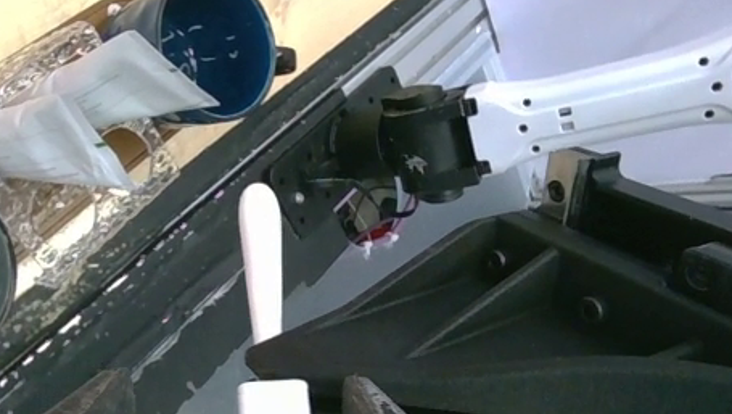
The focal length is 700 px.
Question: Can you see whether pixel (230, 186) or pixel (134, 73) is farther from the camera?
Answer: pixel (230, 186)

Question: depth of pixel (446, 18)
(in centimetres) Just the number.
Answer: 78.8

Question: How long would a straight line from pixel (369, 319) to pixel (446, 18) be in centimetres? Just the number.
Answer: 66.2

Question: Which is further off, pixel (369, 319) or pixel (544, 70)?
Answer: pixel (544, 70)

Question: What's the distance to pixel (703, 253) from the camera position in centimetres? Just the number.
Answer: 15.6

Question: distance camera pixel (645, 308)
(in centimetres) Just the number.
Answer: 16.0

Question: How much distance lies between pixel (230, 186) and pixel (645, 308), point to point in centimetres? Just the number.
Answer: 43.4

